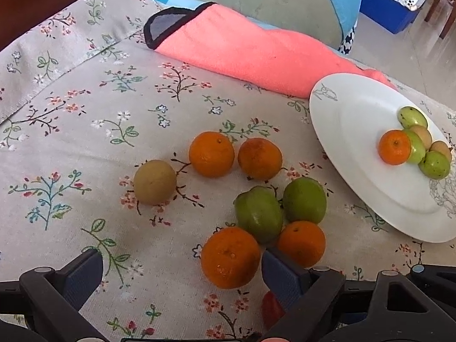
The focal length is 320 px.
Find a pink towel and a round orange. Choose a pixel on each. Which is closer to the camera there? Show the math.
Pink towel: at (212, 38), depth ≈ 29.1 cm
Round orange: at (231, 254), depth ≈ 16.3 cm
Depths: 16.3 < 29.1
Closer to the camera: round orange
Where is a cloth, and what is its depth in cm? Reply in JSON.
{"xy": [5, 187], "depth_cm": 19.8}
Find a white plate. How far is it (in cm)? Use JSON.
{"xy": [354, 109], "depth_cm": 28.4}
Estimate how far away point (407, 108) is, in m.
0.278
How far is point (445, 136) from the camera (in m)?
0.310
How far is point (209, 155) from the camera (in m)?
0.208
